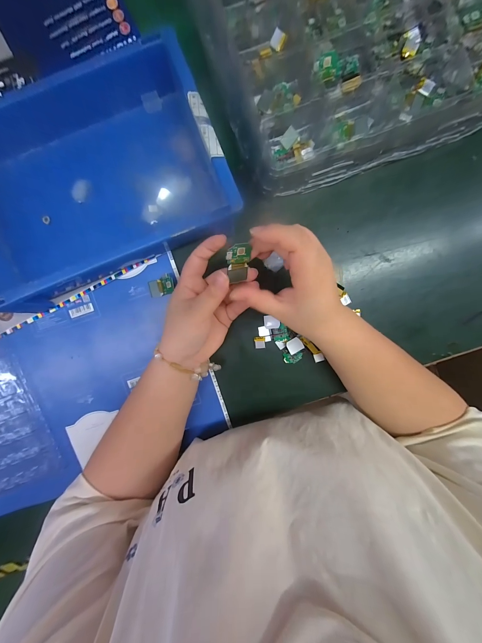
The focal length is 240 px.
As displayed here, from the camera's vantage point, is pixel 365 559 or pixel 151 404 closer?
pixel 365 559

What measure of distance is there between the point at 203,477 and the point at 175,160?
365mm

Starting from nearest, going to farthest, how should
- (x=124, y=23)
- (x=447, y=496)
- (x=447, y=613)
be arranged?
(x=447, y=613) < (x=447, y=496) < (x=124, y=23)

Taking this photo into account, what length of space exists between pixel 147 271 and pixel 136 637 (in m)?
0.315

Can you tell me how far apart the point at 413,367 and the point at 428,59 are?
340 mm

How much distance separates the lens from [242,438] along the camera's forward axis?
258mm

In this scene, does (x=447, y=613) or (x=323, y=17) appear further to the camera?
(x=323, y=17)

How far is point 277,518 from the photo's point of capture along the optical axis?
0.192 meters

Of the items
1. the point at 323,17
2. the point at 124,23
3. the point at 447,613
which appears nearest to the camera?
the point at 447,613

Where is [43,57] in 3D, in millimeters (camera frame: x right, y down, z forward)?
(-267, -356, 320)

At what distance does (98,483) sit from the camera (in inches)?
10.38

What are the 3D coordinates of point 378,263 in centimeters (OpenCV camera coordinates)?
(18.8, -8.0, 32.4)

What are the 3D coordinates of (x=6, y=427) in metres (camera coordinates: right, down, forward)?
(-0.322, 0.145, 0.325)

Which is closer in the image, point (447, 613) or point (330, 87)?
point (447, 613)

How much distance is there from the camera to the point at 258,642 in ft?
0.461

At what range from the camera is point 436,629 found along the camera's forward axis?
0.130 m

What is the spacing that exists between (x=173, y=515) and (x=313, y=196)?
1.246ft

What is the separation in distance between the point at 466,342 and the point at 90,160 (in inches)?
22.23

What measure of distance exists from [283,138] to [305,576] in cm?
40.0

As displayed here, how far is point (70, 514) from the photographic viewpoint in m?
0.242

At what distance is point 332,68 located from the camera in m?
0.258

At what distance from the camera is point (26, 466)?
0.326 meters

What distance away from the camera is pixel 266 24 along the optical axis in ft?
0.859
